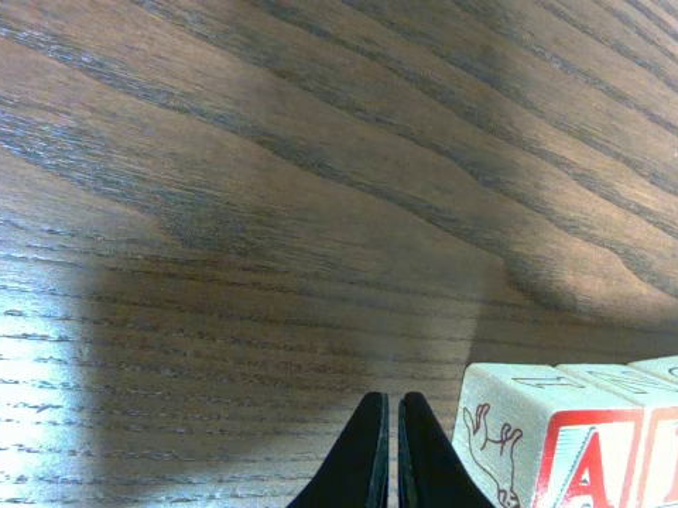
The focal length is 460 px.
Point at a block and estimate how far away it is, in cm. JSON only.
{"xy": [545, 431], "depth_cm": 9.0}
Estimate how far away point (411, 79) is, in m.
0.103
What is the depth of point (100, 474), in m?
0.085
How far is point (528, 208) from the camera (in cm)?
12.1
